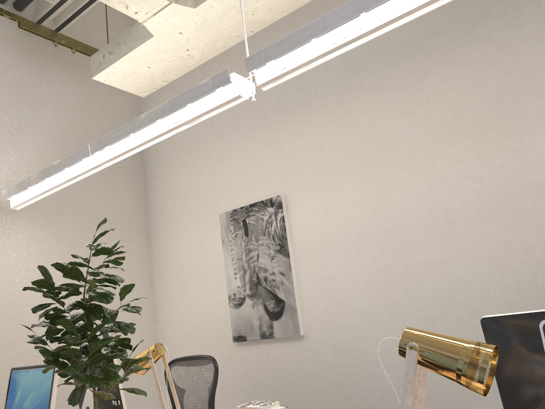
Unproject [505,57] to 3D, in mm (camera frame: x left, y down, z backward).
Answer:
(-1549, -1025, -3132)

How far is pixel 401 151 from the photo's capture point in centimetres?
350

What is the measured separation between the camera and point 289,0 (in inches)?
109

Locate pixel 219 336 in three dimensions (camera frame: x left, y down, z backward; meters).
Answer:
(0.50, 1.16, -4.37)

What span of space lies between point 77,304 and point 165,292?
3050 millimetres

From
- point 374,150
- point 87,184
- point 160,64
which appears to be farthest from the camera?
point 87,184

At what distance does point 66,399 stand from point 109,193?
1963 mm

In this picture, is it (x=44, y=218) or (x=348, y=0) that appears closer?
(x=348, y=0)

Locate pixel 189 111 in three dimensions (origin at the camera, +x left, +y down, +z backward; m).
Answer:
(0.45, -0.54, -2.55)

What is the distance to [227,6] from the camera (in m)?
2.75

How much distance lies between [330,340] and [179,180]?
2304mm

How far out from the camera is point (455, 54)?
131 inches

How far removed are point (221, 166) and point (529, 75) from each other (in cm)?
267

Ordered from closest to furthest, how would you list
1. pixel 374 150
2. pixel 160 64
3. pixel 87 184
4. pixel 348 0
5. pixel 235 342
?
1. pixel 160 64
2. pixel 374 150
3. pixel 348 0
4. pixel 235 342
5. pixel 87 184

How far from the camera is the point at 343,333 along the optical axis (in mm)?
3629

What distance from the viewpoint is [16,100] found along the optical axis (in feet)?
14.0

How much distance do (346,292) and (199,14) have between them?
2.22 metres

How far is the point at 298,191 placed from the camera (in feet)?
13.1

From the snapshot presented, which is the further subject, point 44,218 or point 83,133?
point 83,133

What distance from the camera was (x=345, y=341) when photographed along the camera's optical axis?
3609 mm

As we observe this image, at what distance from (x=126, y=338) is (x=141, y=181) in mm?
3411

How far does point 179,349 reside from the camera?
15.3ft

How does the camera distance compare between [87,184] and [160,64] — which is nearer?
[160,64]
